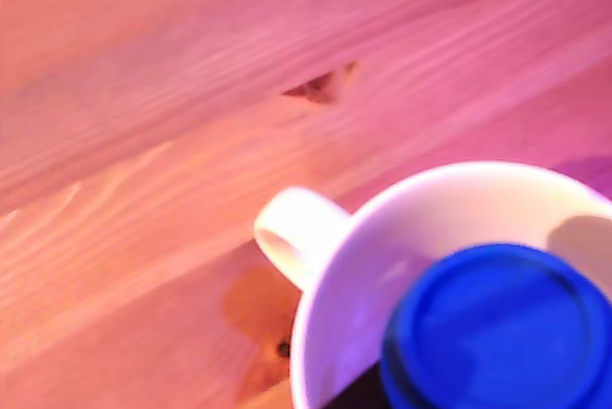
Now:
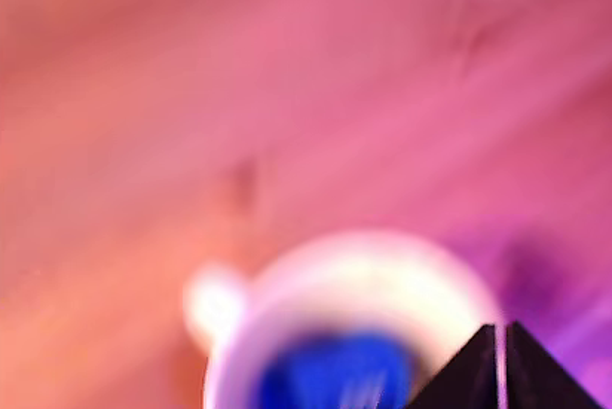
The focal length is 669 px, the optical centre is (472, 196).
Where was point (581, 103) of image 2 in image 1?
out of view
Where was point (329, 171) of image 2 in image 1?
[420, 87]
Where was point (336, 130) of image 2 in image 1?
[428, 38]
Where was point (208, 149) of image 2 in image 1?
[277, 55]
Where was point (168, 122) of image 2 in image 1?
[230, 22]
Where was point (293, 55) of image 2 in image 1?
out of view
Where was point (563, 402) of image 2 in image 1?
on the gripper
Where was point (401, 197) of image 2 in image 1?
[508, 121]
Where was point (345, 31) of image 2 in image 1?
out of view
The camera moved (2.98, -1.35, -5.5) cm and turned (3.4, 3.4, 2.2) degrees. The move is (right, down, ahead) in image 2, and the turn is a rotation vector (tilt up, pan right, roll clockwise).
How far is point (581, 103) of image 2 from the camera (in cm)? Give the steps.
Match in image 1: out of view, so can't triangulate
Depth by eye: about 34.1 cm
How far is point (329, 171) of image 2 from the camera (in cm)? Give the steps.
Match in image 1: (420, 87)
Lens distortion: small
With the camera's turn undone = (420, 87) rotated by (-3.4, -3.4, -2.2) degrees = (377, 130)
Disparity in x = 377 - 329 = 48 px
Pixels from centre = 377 - 472 = -95 px
Depth = (focal length * move right - pixels from centre * move ahead) / disparity = (669 * 2.98 - (-95) * (-5.5)) / 48 = (1993.62 - 522.5) / 48 = 1471.12 / 48 = 30.6 cm
